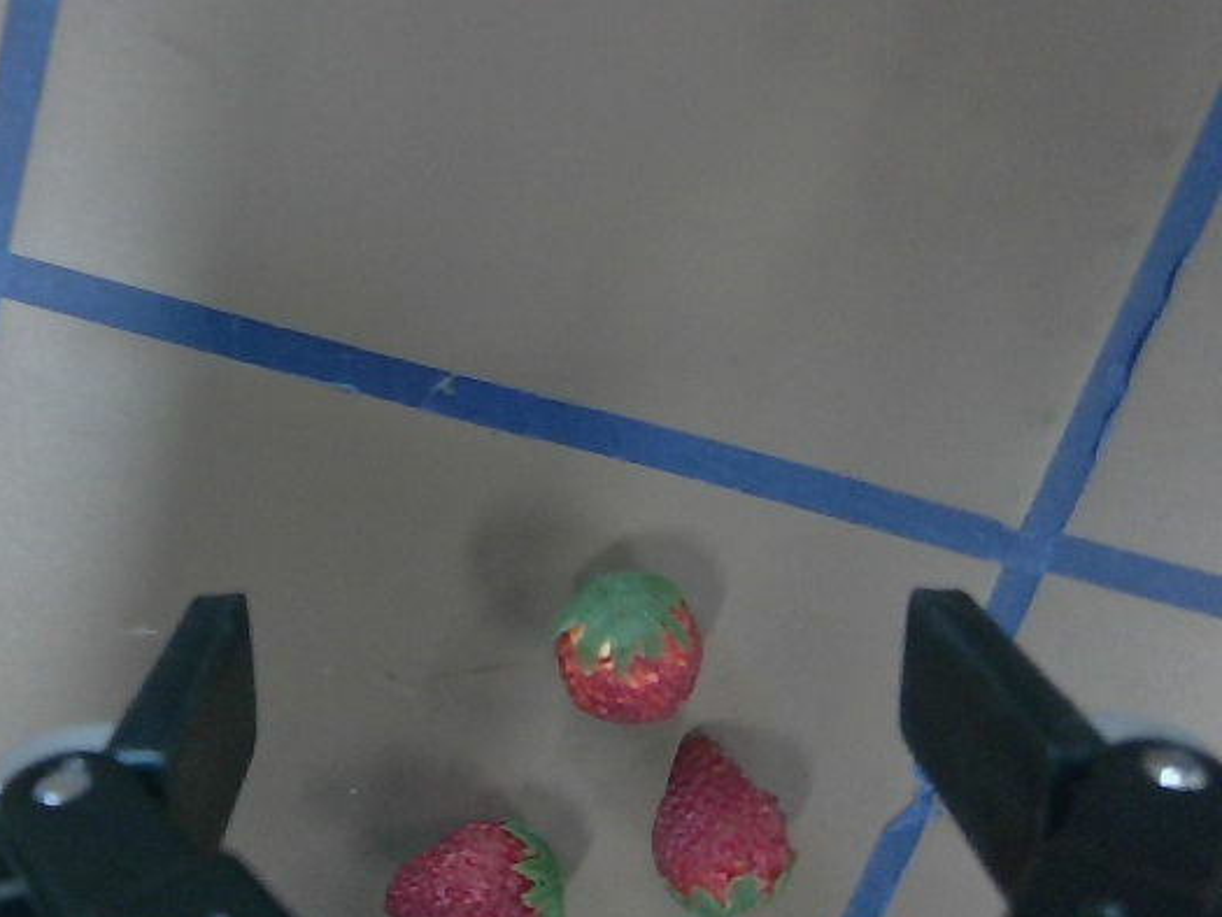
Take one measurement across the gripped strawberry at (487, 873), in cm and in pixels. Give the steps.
Actual size ≈ 3.7 cm
Opposite edges: (396, 873), (559, 873)
Size in pixels = 559 - 396 = 163 px
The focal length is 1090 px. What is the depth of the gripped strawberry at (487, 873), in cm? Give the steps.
Distance from the camera = focal length · actual size / size in pixels = 1090 · 3.7 / 163 = 24.7 cm
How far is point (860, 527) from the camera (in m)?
0.241
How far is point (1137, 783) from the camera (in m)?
0.099
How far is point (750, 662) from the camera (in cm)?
25.0
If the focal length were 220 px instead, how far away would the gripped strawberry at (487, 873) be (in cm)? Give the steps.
Distance from the camera = focal length · actual size / size in pixels = 220 · 3.7 / 163 = 5.0 cm
